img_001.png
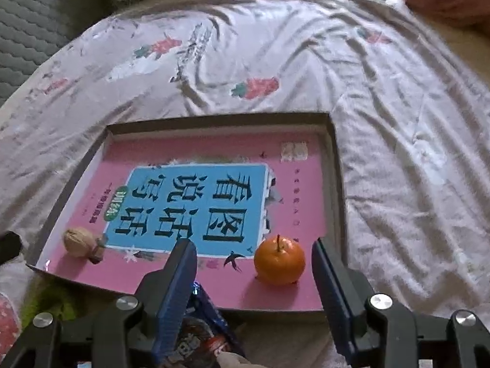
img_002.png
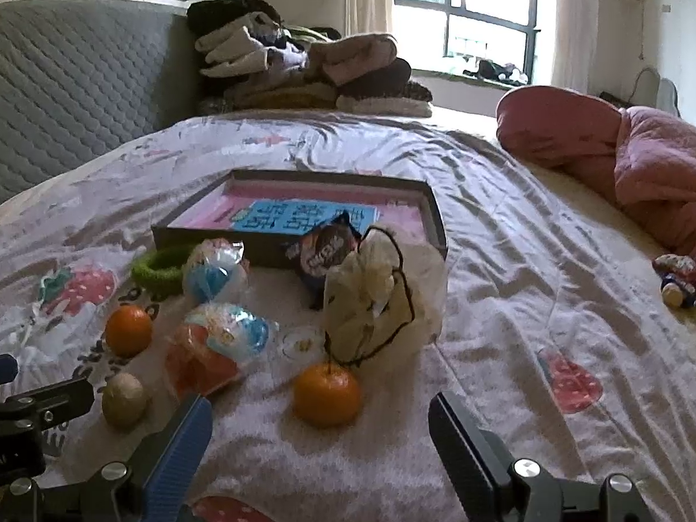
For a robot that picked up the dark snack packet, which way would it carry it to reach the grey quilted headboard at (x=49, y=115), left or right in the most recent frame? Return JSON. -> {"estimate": "left"}
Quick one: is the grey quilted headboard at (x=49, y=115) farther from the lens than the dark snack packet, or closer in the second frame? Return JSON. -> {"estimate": "farther"}
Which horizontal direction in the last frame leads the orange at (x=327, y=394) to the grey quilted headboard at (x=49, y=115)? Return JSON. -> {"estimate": "left"}
